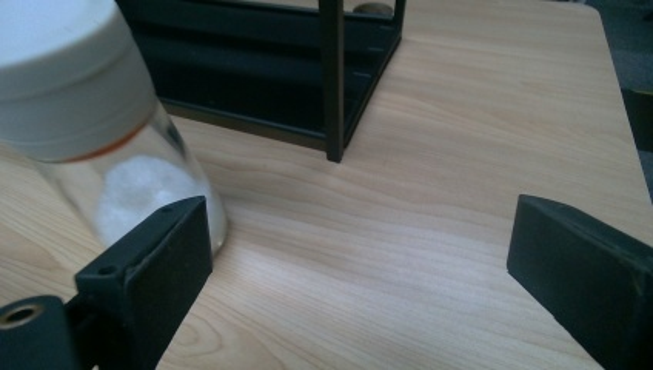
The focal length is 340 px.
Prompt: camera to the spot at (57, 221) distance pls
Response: around 24.5 cm

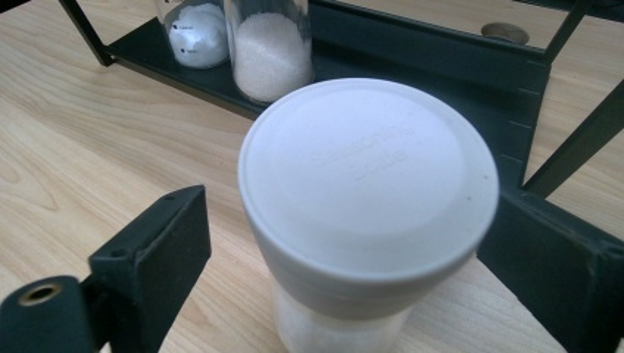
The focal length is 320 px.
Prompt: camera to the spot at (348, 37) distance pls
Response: around 32.7 cm

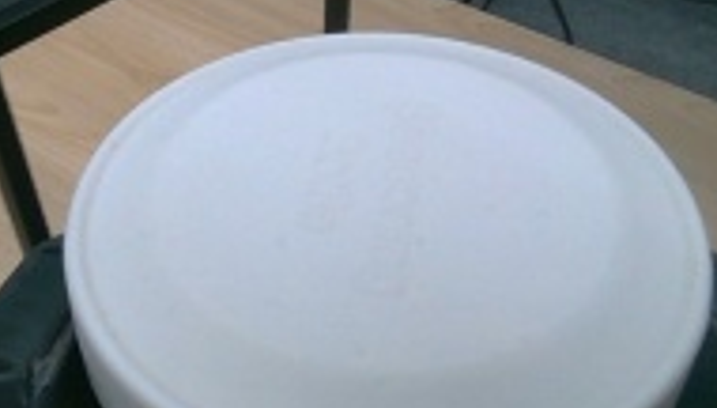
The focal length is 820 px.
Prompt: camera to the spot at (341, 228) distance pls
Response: around 6.3 cm

